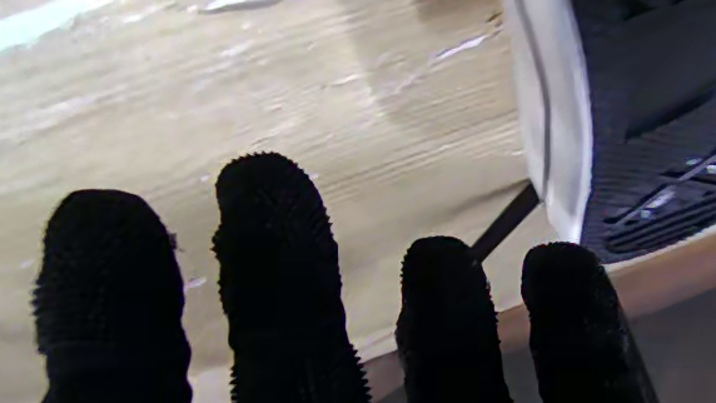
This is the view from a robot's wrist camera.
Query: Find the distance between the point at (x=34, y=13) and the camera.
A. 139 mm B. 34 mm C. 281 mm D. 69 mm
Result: A
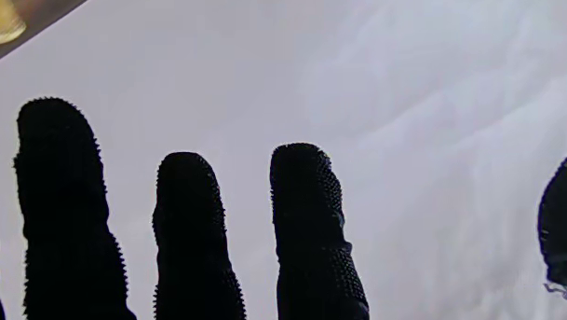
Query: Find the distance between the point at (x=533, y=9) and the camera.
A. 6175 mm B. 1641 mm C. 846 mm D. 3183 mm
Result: C
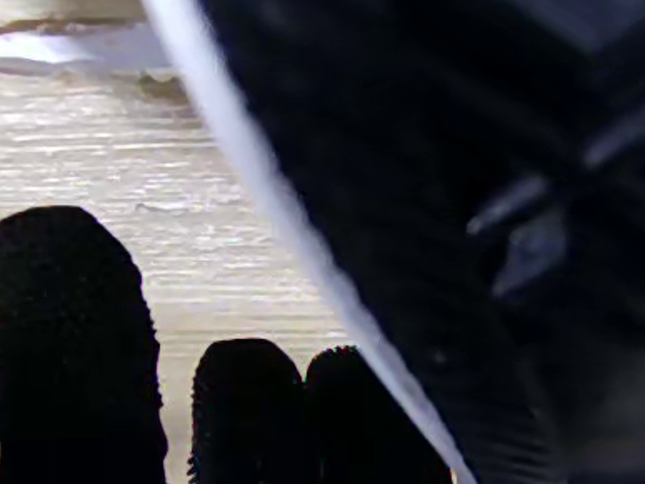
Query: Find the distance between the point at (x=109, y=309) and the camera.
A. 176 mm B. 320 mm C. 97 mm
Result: C
